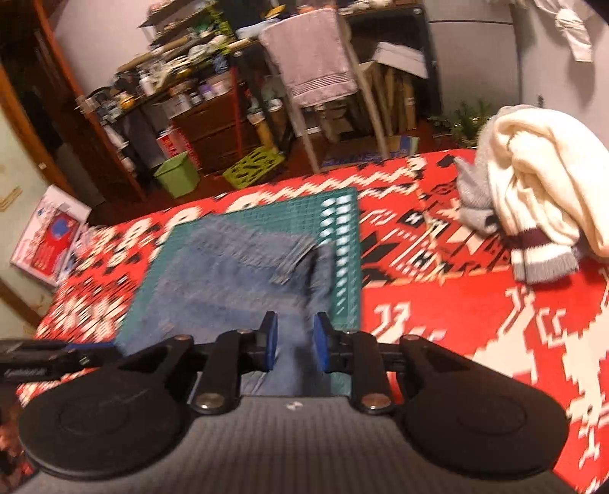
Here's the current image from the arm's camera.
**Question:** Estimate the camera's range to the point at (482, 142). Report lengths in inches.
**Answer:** 9.5 in

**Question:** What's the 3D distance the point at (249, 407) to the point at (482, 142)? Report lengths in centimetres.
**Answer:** 32.0 cm

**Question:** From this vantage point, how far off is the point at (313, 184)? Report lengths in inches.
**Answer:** 15.3 in

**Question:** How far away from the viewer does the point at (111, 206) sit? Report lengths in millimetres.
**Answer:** 2370 mm

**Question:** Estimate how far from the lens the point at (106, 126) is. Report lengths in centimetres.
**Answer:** 156.5 cm

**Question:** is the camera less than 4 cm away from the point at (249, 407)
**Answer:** no

